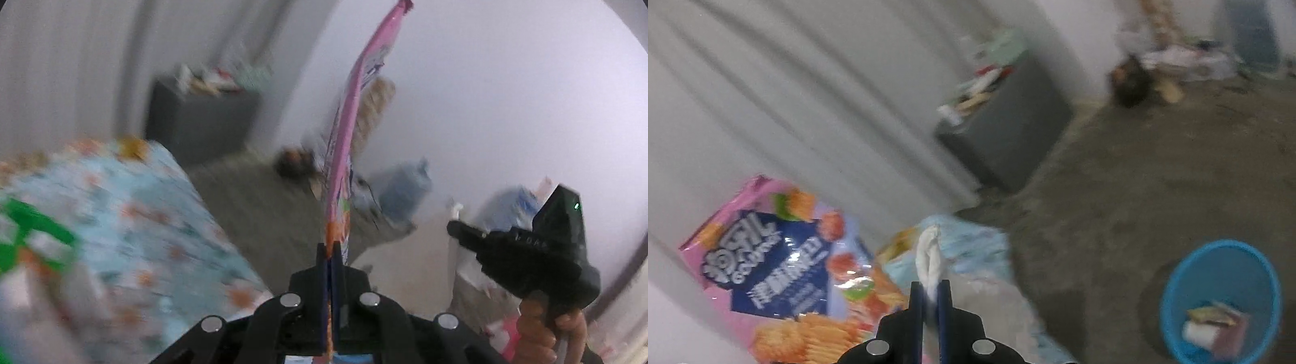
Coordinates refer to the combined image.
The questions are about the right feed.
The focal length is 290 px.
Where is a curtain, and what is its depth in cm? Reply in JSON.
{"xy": [764, 79], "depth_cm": 91.9}
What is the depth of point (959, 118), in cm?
112.9
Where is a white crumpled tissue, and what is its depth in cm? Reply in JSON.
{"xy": [929, 257], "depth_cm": 13.1}
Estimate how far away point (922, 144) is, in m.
1.295
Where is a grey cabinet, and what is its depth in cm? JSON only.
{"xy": [1010, 135], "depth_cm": 117.0}
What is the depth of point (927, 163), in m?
1.313
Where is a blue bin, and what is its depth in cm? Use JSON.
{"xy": [1180, 288], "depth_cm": 36.8}
